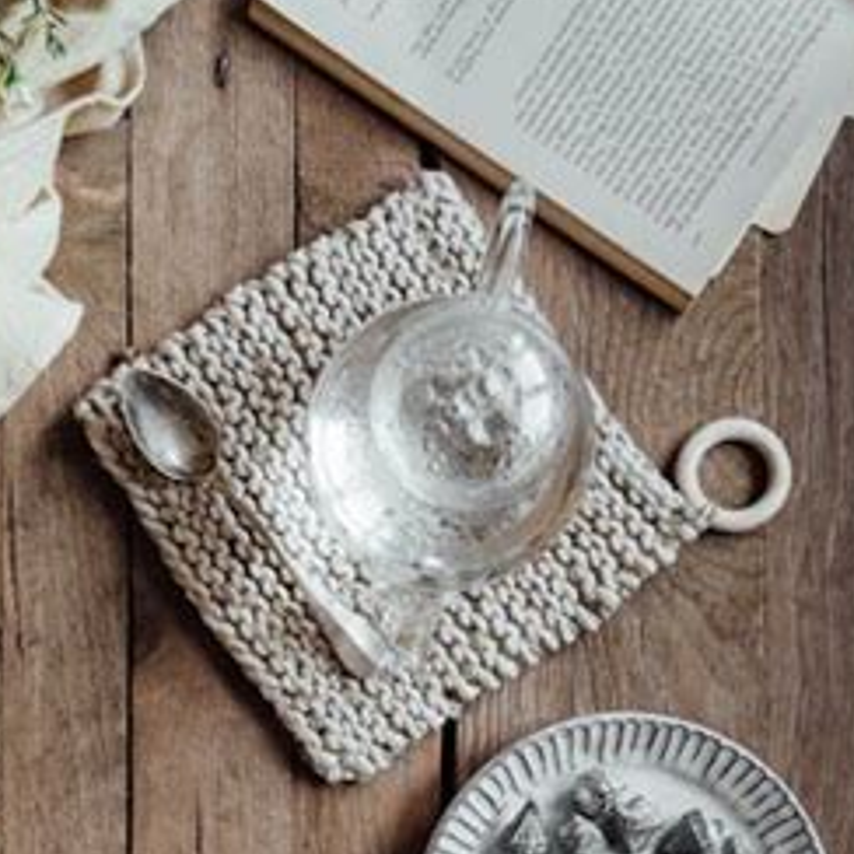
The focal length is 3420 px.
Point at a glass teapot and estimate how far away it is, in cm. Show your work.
Location: (449, 439)
Edge pixels: (390, 642), (530, 190)
Size in pixels = √((530 − 390)² + (642 − 190)²) = 473 px
Real size ≈ 20.7 cm
Distance from the camera = focal length × real size ÷ size in pixels = 3420 × 20.7 ÷ 473 = 149.7 cm
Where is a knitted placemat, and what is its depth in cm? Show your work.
Location: (274, 481)
Edge pixels: (225, 299), (498, 684)
Size in pixels = √((498 − 225)² + (684 − 299)²) = 472 px
Real size ≈ 20.8 cm
Distance from the camera = focal length × real size ÷ size in pixels = 3420 × 20.8 ÷ 472 = 150.7 cm
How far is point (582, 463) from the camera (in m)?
1.480
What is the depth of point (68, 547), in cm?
150.6
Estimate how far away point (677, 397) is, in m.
1.523
